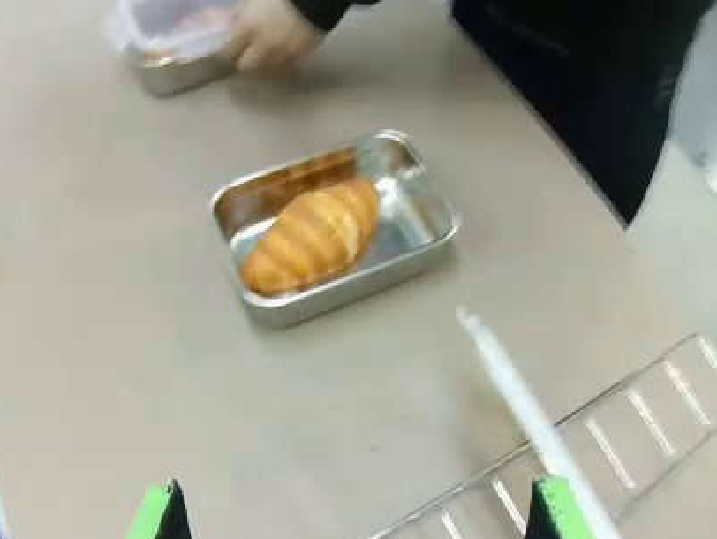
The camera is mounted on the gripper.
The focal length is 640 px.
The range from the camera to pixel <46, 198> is 0.589 meters.
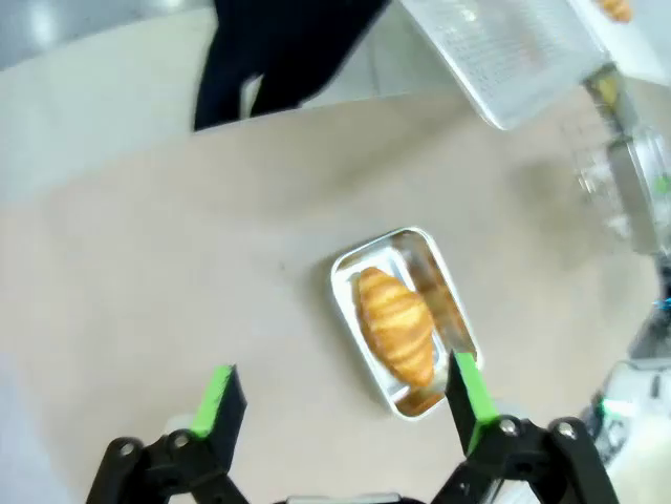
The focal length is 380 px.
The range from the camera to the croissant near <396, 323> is 0.385 meters.
